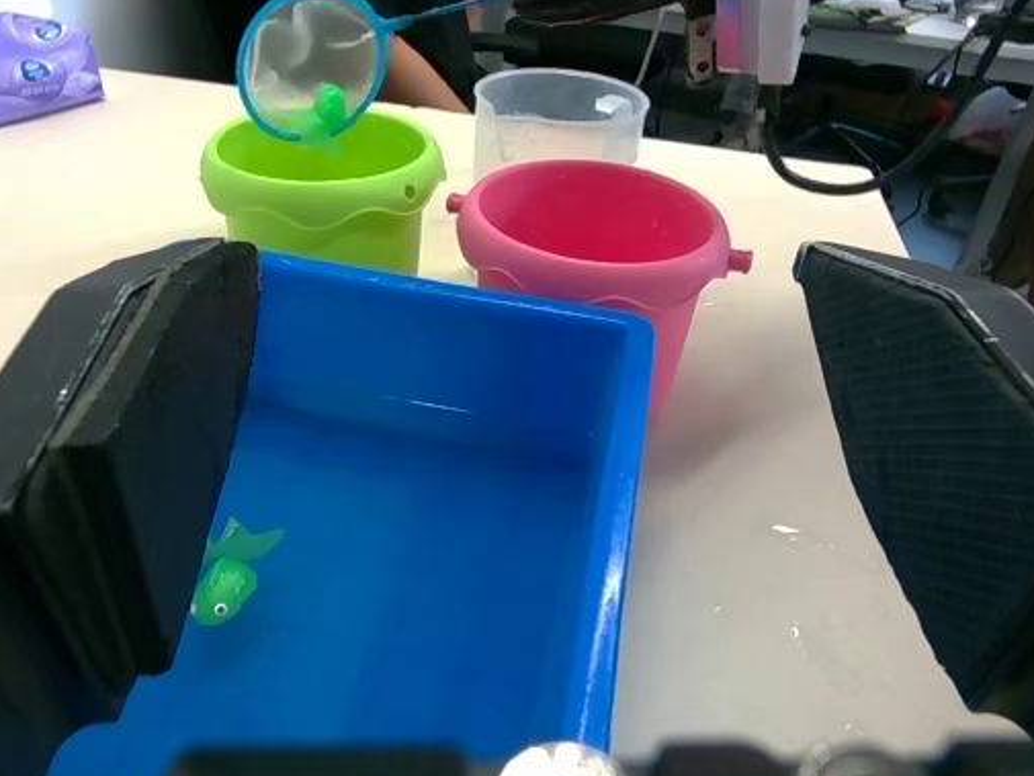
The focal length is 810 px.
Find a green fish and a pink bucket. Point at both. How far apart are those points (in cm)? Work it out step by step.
Green fish: pixel (230, 580), depth ≈ 22.9 cm
Pink bucket: pixel (613, 236), depth ≈ 37.6 cm
Gap across the image ≈ 17.3 cm
Depth gap = 37.6 − 22.9 = 14.7 cm
Straight-line distance = √(gap across the image² + depth gap²) = √(17.3² + 14.7²) = 22.7 cm
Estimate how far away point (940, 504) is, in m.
0.07
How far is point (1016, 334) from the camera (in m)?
0.07
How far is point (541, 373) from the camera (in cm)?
29.4
